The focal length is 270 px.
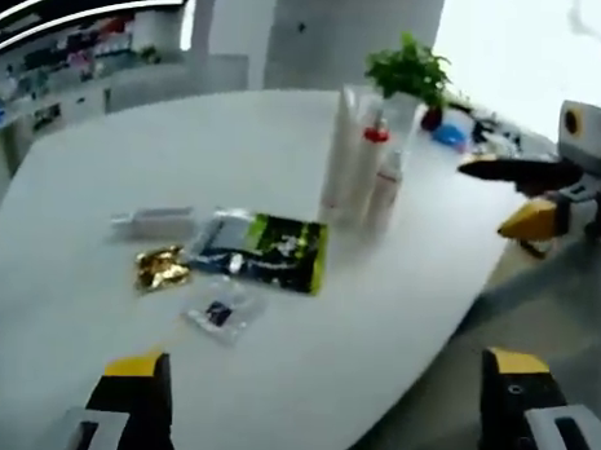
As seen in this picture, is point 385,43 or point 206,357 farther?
point 385,43

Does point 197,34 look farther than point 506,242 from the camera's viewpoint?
Yes

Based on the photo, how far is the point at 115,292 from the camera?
9.42 inches

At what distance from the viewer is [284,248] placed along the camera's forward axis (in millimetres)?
321

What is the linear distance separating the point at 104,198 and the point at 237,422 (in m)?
0.398

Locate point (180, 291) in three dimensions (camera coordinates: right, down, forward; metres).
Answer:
(-0.124, 0.067, 0.258)

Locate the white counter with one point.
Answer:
(71, 232)

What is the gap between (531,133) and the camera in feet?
4.942

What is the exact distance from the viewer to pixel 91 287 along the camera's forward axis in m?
0.237

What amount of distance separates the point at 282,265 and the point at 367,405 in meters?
0.171

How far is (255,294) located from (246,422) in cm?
12.9

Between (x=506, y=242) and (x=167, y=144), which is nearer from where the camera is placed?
(x=506, y=242)

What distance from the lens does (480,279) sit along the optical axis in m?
0.321

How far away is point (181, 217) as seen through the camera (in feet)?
1.031

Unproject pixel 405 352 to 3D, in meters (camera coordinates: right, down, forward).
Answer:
(0.099, 0.121, 0.228)

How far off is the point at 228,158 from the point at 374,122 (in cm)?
30.5

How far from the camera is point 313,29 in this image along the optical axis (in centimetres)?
256.7

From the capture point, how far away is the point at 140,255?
287 millimetres
